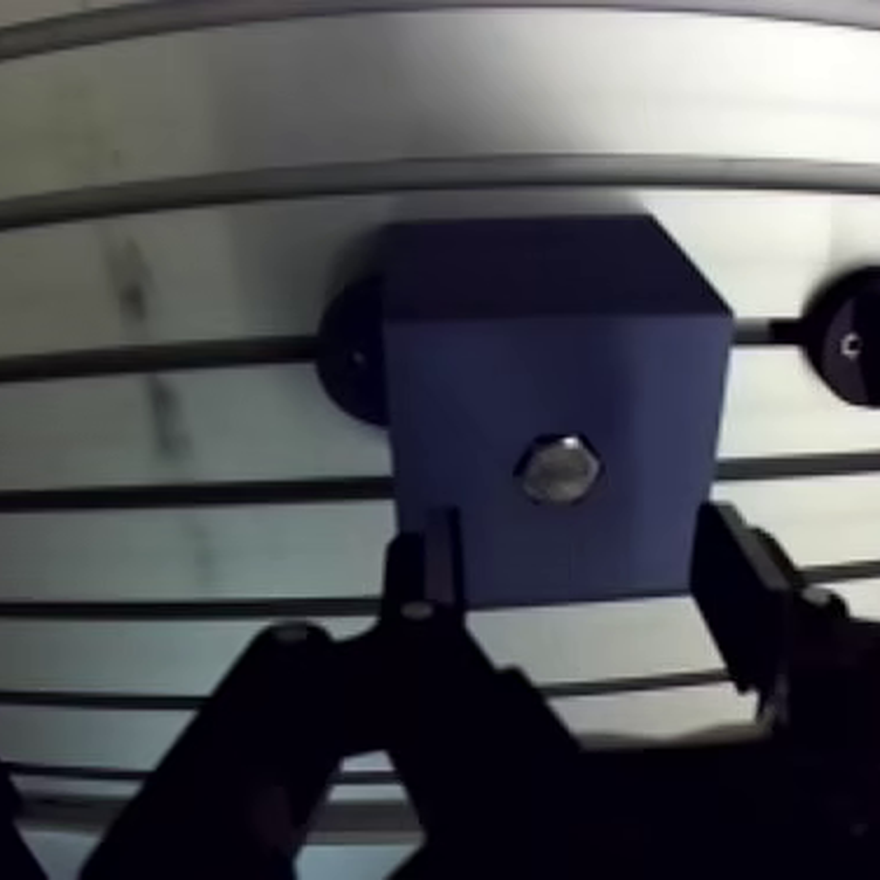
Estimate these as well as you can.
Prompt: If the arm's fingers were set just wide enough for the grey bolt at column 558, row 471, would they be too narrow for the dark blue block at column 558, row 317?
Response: Yes

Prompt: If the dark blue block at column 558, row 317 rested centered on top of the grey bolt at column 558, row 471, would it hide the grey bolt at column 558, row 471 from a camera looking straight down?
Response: Yes

